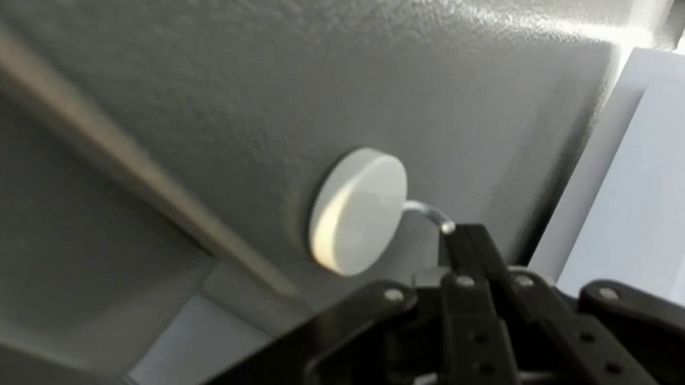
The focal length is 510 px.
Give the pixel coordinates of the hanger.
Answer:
(361, 212)

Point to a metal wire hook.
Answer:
[430, 212]

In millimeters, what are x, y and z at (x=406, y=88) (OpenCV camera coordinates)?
(18, -29, 141)

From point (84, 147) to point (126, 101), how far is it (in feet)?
0.038

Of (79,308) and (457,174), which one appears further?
(457,174)

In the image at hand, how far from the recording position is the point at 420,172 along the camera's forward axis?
0.167 m

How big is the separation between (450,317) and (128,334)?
0.225 ft

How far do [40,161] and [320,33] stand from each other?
0.056m

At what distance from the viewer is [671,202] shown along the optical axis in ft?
0.997

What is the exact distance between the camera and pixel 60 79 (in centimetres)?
7.1

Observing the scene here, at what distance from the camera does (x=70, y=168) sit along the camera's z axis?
8.7 centimetres

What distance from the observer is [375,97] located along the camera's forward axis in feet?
0.429

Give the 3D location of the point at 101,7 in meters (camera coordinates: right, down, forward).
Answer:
(-0.032, -0.025, 0.071)

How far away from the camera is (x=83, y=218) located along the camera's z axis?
92 mm

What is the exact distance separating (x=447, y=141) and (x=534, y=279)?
0.218 feet

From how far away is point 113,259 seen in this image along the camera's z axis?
101 mm

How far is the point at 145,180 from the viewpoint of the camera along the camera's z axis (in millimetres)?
88

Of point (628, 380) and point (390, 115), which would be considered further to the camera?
point (390, 115)
